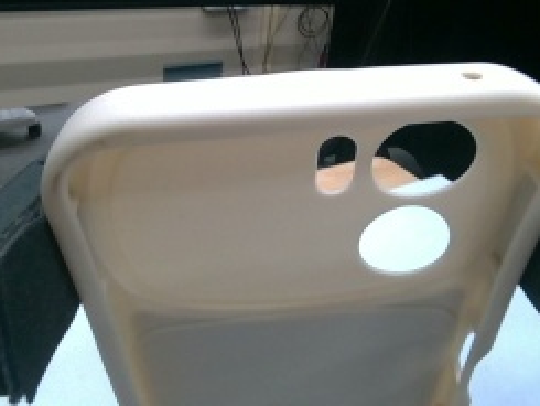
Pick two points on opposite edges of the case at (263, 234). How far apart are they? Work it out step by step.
True size ≈ 8.0 cm
Endpoints: (56, 234), (538, 234)
Size in pixels = 538 - 56 = 482 px
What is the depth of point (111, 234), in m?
0.080
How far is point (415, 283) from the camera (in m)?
0.092
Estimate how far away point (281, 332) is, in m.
0.094
